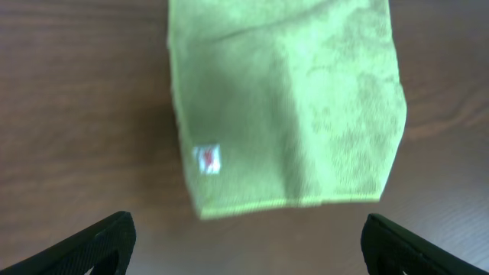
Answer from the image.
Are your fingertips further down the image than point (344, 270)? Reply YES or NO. NO
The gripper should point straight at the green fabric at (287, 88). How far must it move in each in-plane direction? right: 44 millimeters, then up: 2 millimeters
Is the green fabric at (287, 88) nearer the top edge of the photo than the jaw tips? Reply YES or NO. YES
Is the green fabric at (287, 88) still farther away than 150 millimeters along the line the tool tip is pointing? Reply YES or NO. YES
